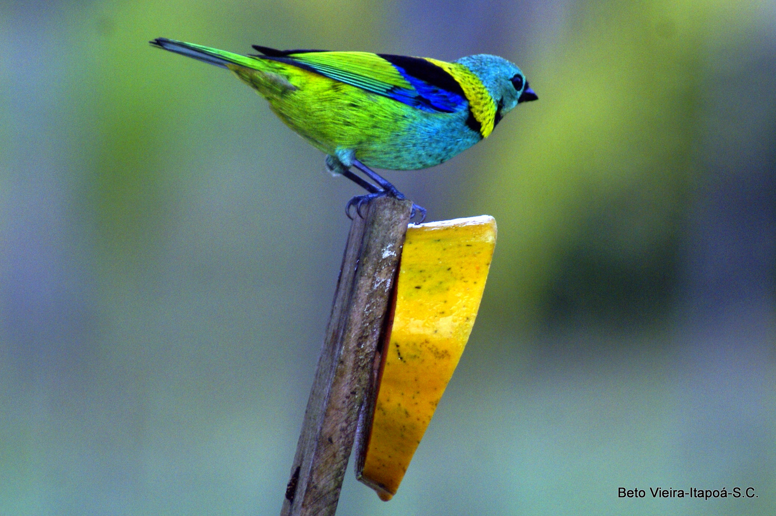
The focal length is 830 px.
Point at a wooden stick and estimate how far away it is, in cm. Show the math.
Location: (348, 357)
Endpoints: (306, 515), (387, 196)
Span in the image = √((387 − 306)² + (515 − 196)²) = 329 px
Actual span ≈ 10.5 cm
Distance from the camera = focal length × actual span ÷ span in the image = 830 × 10.5 ÷ 329 = 26.5 cm
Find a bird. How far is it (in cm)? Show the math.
Location: (375, 105)
Endpoints: (152, 43), (534, 99)
Span in the image = √((534 − 152)² + (99 − 43)²) = 386 px
Actual span ≈ 14.3 cm
Distance from the camera = focal length × actual span ÷ span in the image = 830 × 14.3 ÷ 386 = 30.7 cm
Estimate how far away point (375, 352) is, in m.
0.272
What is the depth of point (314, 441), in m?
0.264
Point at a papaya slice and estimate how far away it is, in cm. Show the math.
Location: (424, 339)
Endpoints: (377, 493), (463, 220)
Span in the image = √((463 − 377)² + (493 − 220)²) = 286 px
Actual span ≈ 8.9 cm
Distance from the camera = focal length × actual span ÷ span in the image = 830 × 8.9 ÷ 286 = 25.8 cm
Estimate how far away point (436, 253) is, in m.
0.261
